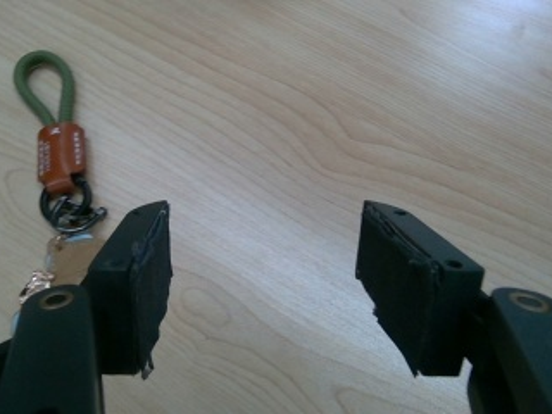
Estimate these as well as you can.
Operator: What's the camera's distance to the keychain @ (71, 216)? In centimeters, please. Leave out the unit.
Robot: 18.8
Operator: Compared to 1 cm, is the orange-brown tag @ (61, 137) wider? (Y/N)
Robot: Y
Operator: Find the real distance, not the image one, between the keychain @ (71, 216) and the orange-brown tag @ (61, 137). In centimeters, please. Leave out the unit.
Robot: 4.4
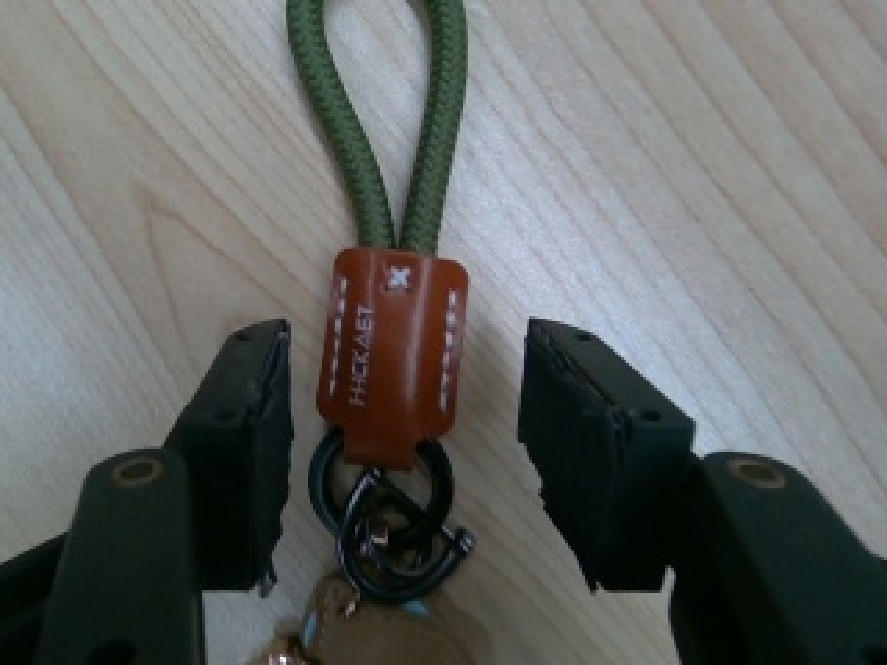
Operator: What's the camera's distance to the orange-brown tag @ (389, 380)? In centimeters, please. Leave out the unit.
Robot: 10.7
